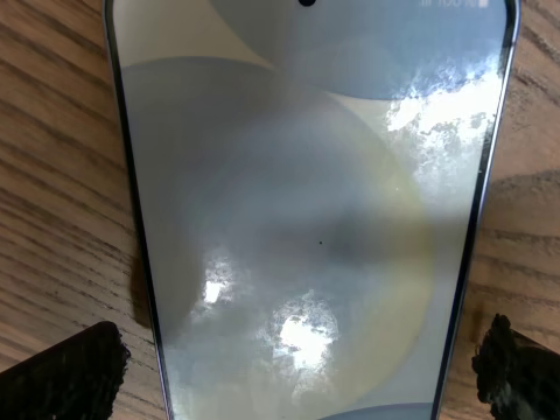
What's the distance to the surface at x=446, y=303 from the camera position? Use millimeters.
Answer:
It's about 88 millimeters away.
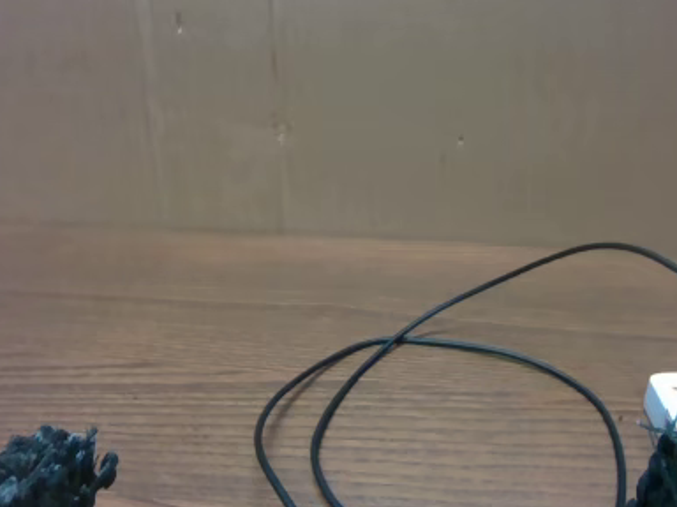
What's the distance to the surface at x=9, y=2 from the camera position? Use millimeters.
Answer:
It's about 616 millimeters away.
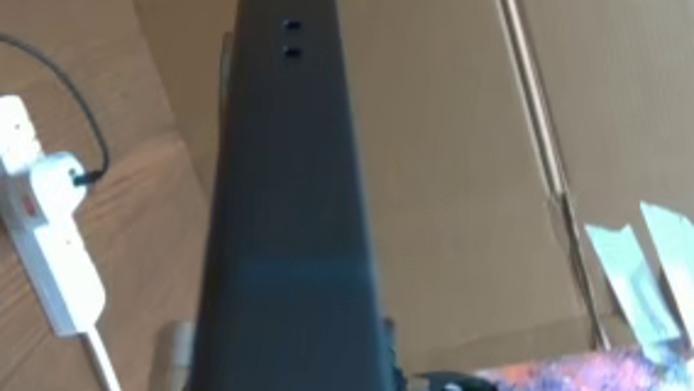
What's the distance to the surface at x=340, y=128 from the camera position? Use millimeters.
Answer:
It's about 96 millimeters away.
